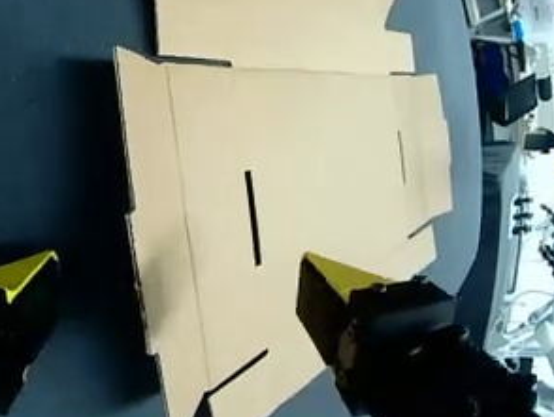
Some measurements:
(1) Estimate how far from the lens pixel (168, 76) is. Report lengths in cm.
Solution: 13.6
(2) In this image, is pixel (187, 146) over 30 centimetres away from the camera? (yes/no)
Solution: no
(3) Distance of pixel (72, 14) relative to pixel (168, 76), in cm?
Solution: 4.2
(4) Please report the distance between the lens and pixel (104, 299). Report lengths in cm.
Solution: 13.0
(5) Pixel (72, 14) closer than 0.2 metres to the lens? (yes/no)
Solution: yes
